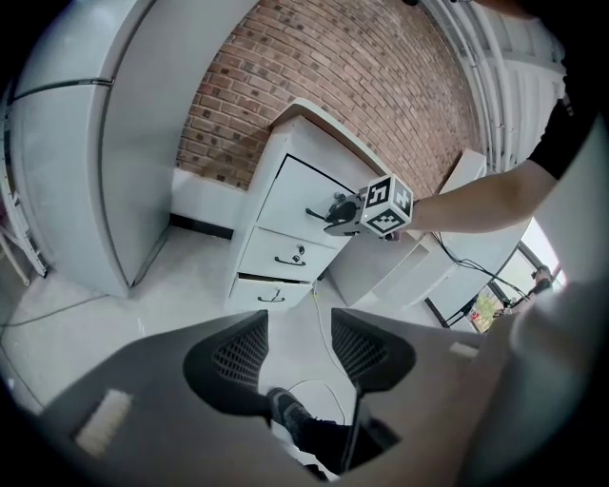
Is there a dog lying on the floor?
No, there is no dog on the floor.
What depth does the camera see pixel (206, 268) at? Round it.
68 cm
Can you tell how far the top drawer at (290, 194) is from the camera? Round it.
32 cm
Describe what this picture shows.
A wide fisheye view over black gripper jaws shows a person's arm reaching to a white cabinet with drawers, with a gripper bearing a marker cube at the top drawer and a brick wall behind.
Which is the closer of the two, pixel (243, 346) or pixel (425, 182)?
pixel (243, 346)
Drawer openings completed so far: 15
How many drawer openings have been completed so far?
15 drawer openings have been completed so far.
How far does the camera sit from pixel (313, 371)? Round it.
53 cm
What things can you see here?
I can see a white cabinet with drawers, a brick wall, a grey fridge-like cabinet, a person's arm, a cube with black and white markers, some cables and black gripper jaws.
